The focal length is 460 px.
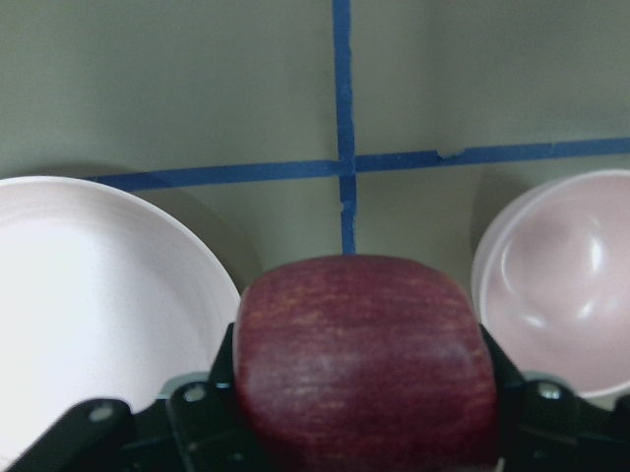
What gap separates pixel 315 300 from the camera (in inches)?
4.77

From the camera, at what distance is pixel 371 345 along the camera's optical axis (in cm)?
11.3

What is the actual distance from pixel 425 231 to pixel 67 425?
8.79 inches

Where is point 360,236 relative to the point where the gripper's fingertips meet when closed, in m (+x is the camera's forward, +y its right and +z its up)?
(0.119, 0.011, 0.037)

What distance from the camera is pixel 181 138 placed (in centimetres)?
25.3

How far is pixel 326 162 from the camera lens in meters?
0.266

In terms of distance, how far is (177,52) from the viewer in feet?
0.798

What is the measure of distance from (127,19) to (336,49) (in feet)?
0.360

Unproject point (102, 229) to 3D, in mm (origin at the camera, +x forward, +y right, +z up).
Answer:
(251, -120, 3)

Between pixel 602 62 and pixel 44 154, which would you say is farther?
pixel 602 62

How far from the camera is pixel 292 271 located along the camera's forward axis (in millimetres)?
136

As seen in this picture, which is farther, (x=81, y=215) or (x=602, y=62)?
(x=602, y=62)

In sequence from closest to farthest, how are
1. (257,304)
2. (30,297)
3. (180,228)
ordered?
(257,304), (180,228), (30,297)

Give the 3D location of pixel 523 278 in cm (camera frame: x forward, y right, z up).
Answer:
(29.7, 12.9, -2.9)

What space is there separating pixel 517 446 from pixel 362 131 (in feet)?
0.675

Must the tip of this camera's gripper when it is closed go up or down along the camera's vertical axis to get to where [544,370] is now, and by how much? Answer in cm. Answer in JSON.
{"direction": "down", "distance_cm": 4.4}

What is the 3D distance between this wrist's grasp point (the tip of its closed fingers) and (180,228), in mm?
120

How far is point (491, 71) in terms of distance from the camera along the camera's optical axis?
26.5cm

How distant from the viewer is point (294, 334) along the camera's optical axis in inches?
4.55

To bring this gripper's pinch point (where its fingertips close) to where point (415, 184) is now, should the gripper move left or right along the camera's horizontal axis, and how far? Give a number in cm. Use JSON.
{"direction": "right", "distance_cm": 4.4}

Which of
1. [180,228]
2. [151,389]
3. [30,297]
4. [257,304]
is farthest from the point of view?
[151,389]

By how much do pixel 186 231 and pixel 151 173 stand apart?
0.045 m

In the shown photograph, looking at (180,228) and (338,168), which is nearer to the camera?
(180,228)

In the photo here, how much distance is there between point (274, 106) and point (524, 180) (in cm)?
15.8

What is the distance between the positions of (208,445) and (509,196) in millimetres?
250

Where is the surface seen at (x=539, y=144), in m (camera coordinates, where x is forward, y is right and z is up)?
(0.279, 0.131, 0.055)

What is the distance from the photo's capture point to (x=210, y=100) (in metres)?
0.250
